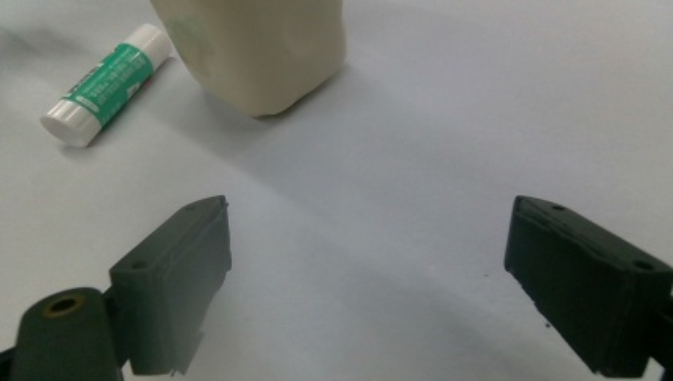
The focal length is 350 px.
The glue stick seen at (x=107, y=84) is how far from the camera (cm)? About 21 cm.
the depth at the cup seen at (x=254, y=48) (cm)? About 16 cm.
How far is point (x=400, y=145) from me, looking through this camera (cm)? About 18 cm.
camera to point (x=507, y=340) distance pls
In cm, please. About 12 cm.
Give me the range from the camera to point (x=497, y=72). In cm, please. About 20 cm.
